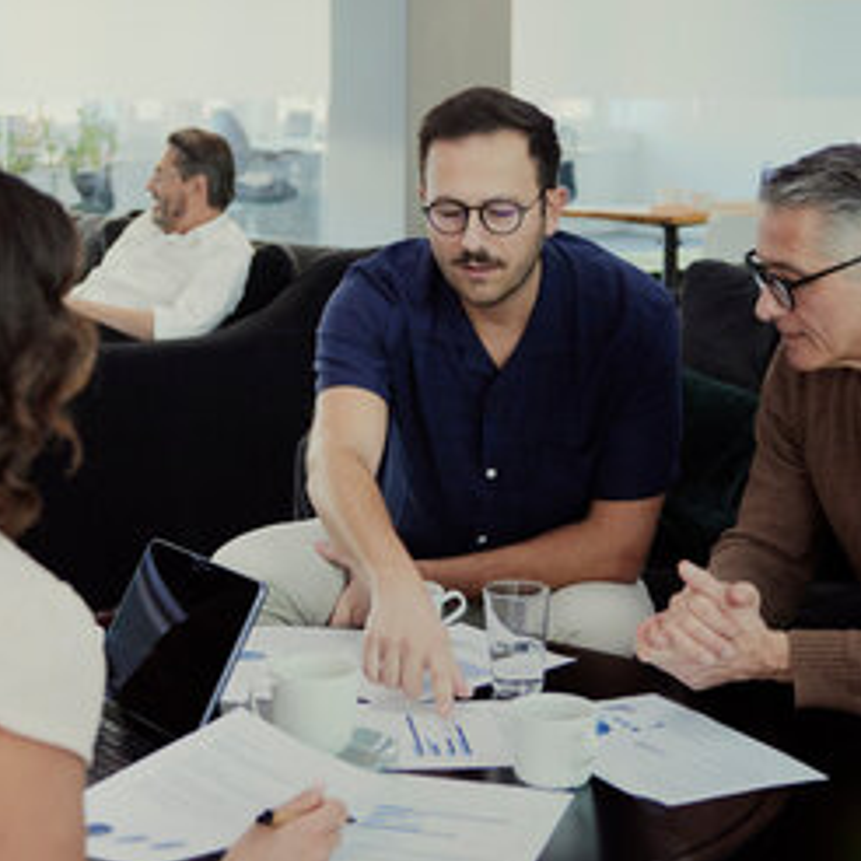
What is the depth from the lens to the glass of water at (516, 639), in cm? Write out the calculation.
Edges: (515, 580), (515, 698)
True span parallel to the image plane ≈ 13.5 cm
Span in the image = 698 - 580 = 118 px
Focal length ≈ 1810 px
Depth = focal length * true span / span in the image = 1810 * 13.5 / 118 = 207.1 cm
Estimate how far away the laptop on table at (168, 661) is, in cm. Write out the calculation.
Edges: (193, 552), (95, 783)
True span parallel to the image plane ≈ 27.8 cm
Span in the image = sqrt((193 - 95)^2 + (783 - 552)^2) = 251 px
Depth = focal length * true span / span in the image = 1810 * 27.8 / 251 = 200.5 cm
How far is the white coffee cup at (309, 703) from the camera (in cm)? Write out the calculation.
Edges: (329, 653), (329, 753)
True span parallel to the image plane ≈ 10.4 cm
Span in the image = 753 - 653 = 100 px
Depth = focal length * true span / span in the image = 1810 * 10.4 / 100 = 188.2 cm
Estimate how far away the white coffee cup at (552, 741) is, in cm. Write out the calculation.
Edges: (552, 692), (552, 790)
True span parallel to the image plane ≈ 9.8 cm
Span in the image = 790 - 692 = 98 px
Depth = focal length * true span / span in the image = 1810 * 9.8 / 98 = 181.0 cm
